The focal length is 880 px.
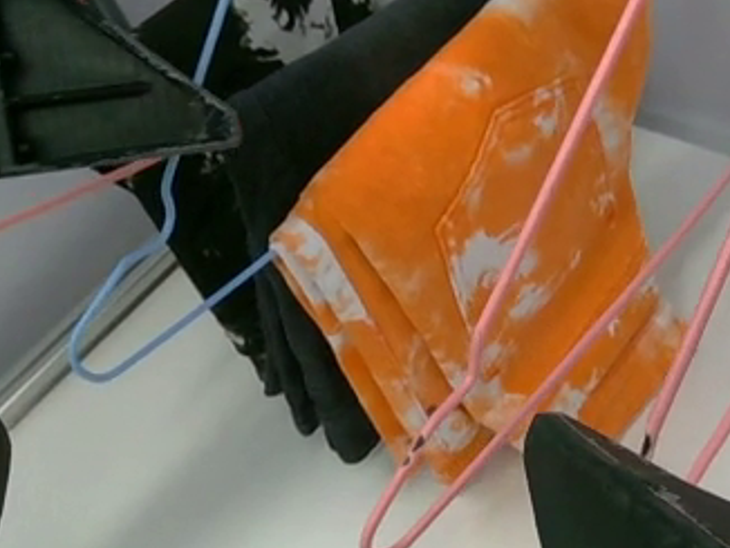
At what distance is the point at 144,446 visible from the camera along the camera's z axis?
2.366 feet

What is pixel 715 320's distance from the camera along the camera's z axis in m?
0.643

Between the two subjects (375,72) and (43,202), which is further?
(43,202)

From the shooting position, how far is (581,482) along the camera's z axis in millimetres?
126

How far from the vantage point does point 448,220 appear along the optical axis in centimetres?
45.6

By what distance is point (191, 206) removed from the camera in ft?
1.952

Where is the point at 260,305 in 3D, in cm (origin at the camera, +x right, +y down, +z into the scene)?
(-6.5, 2.0, 53.9)

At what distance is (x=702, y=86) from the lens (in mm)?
741

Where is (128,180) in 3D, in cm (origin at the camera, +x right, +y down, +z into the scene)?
(-15.3, -6.1, 56.1)

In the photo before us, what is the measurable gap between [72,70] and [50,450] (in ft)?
1.799

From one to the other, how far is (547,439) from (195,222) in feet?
1.590

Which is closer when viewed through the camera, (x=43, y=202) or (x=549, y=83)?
(x=549, y=83)

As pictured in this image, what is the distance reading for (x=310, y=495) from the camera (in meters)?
0.646

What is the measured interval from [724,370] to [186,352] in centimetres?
43.3

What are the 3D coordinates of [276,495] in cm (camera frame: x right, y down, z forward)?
(-6.7, 16.8, 65.5)

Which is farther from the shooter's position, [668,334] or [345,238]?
[668,334]

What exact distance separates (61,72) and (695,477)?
46.7cm

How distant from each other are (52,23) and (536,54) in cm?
26.6

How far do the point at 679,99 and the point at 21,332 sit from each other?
24.79 inches

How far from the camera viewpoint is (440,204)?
448 mm

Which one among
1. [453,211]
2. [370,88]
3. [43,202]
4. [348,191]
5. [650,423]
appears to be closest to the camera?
[348,191]

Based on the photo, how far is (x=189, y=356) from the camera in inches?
30.30

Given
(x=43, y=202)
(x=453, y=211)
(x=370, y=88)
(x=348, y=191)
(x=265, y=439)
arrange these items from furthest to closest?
(x=43, y=202)
(x=265, y=439)
(x=370, y=88)
(x=453, y=211)
(x=348, y=191)
